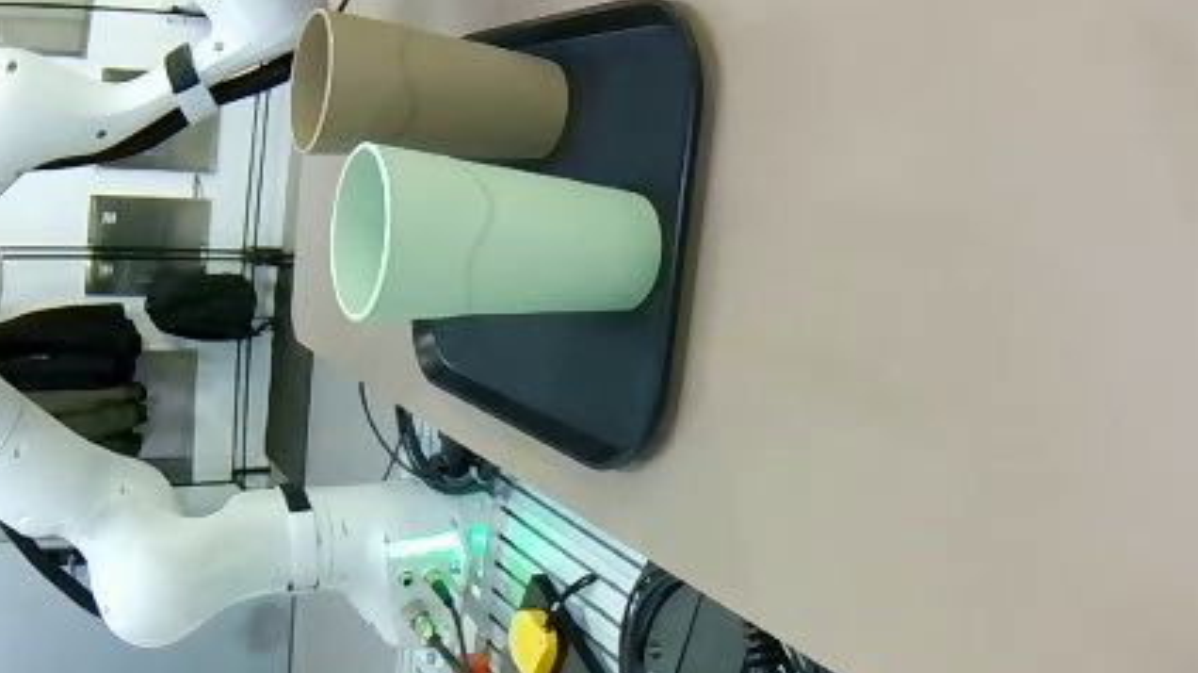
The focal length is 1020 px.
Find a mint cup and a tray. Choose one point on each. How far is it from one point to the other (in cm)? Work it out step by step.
Mint cup: at (442, 236), depth ≈ 46.0 cm
Tray: at (580, 383), depth ≈ 61.0 cm
Difference in the image plane ≈ 8.9 cm
Depth difference = 61.0 − 46.0 = 15.0 cm
Total distance = √(difference in the image plane² + depth difference²) = √(8.9² + 15.0²) = 17.4 cm
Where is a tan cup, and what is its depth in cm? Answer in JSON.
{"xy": [374, 80], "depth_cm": 54.1}
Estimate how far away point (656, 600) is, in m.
0.771
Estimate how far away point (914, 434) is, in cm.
39.3
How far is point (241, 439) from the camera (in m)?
4.713
